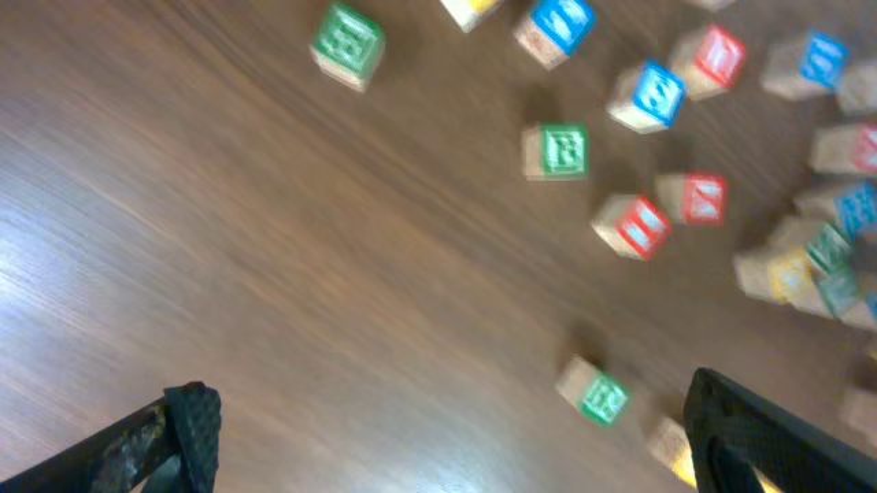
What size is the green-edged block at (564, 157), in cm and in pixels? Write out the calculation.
Actual size ≈ 3.3 cm
Edge pixels: (564, 125), (564, 178)
Size in the image = 178 - 125 = 53 px
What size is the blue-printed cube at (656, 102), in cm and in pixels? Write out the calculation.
Actual size ≈ 4.4 cm
Edge pixels: (618, 83), (677, 113)
Size in the image = sqrt((677 - 618)^2 + (113 - 83)^2) = 66 px
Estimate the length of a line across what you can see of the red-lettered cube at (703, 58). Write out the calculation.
Actual size ≈ 4.7 cm
Edge pixels: (683, 38), (731, 85)
Size in the image = sqrt((731 - 683)^2 + (85 - 38)^2) = 67 px
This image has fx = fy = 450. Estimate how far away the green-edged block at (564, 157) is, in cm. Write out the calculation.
Depth = focal length * actual size / size in the image = 450 * 3.3 / 53 = 28.0 cm
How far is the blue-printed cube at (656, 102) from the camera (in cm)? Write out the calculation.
Depth = focal length * actual size / size in the image = 450 * 4.4 / 66 = 30.0 cm
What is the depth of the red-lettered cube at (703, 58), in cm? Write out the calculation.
Depth = focal length * actual size / size in the image = 450 * 4.7 / 67 = 31.6 cm
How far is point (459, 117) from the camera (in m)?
0.297
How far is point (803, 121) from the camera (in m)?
0.343
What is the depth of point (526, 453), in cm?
33.2
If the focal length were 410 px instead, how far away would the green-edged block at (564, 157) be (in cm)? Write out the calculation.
Depth = focal length * actual size / size in the image = 410 * 3.3 / 53 = 25.5 cm
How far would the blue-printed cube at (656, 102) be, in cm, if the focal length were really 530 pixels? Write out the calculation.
Depth = focal length * actual size / size in the image = 530 * 4.4 / 66 = 35.3 cm
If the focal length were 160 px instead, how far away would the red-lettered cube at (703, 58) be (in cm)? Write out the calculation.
Depth = focal length * actual size / size in the image = 160 * 4.7 / 67 = 11.2 cm
